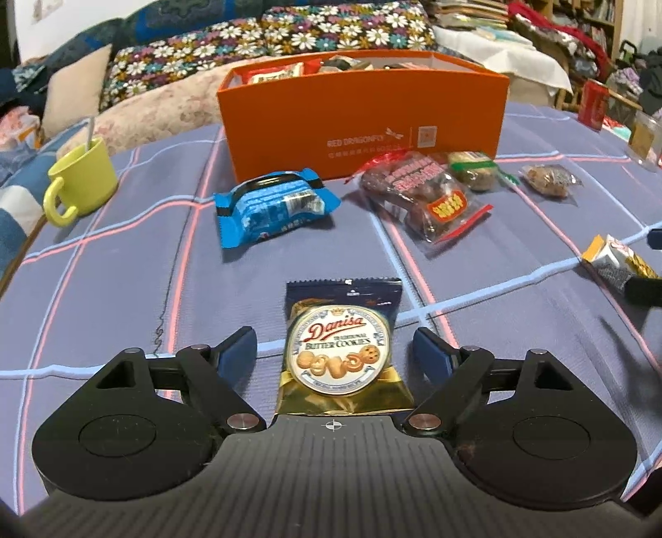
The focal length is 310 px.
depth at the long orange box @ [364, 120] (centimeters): 25.2
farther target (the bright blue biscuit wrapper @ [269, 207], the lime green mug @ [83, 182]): lime green mug
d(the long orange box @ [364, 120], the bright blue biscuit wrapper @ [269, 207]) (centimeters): 11.8
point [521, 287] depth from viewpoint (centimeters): 18.3
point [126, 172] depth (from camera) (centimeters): 36.0
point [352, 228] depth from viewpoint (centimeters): 23.5
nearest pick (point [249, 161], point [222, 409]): point [222, 409]
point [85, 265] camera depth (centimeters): 22.5
